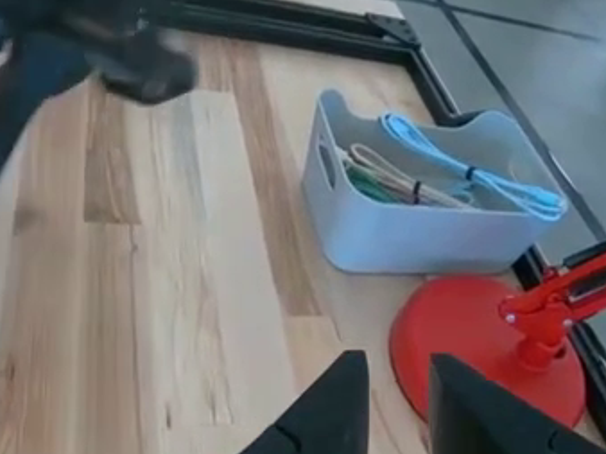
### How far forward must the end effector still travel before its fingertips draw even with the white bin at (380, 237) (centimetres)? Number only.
32

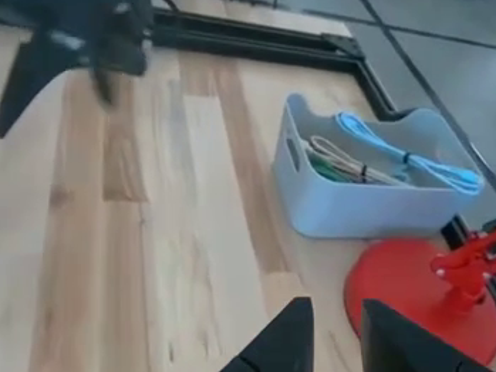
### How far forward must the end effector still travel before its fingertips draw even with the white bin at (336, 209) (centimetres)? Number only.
32

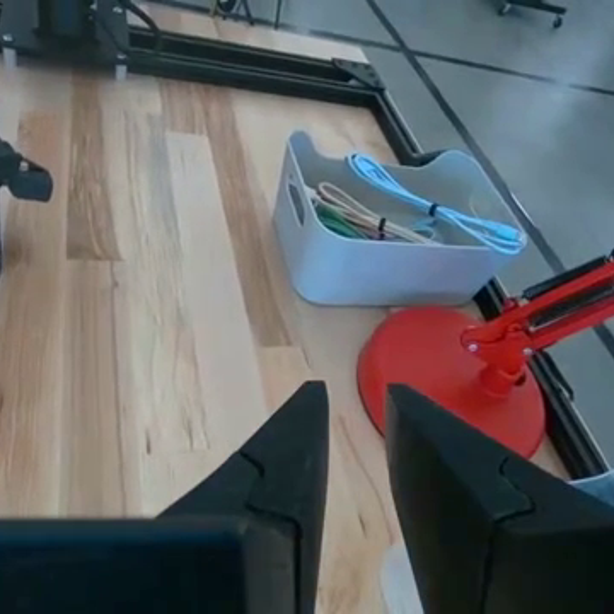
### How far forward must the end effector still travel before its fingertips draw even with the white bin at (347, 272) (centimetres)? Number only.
32

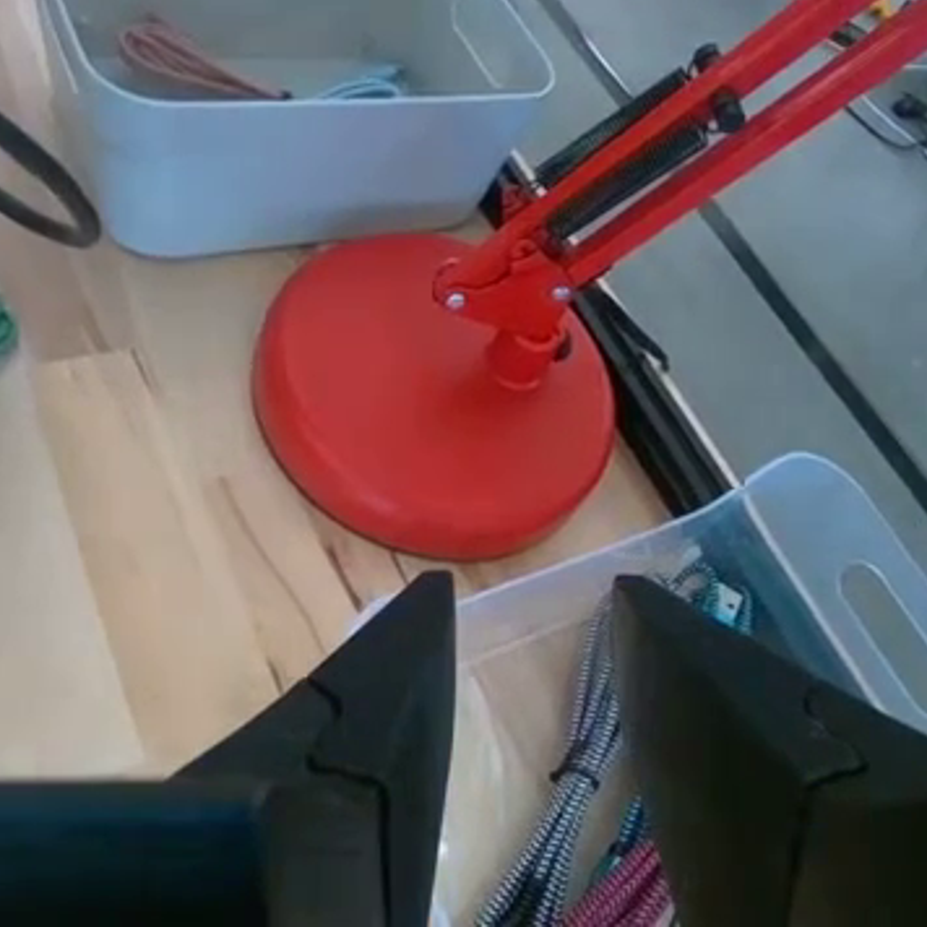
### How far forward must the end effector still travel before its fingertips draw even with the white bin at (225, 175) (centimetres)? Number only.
24

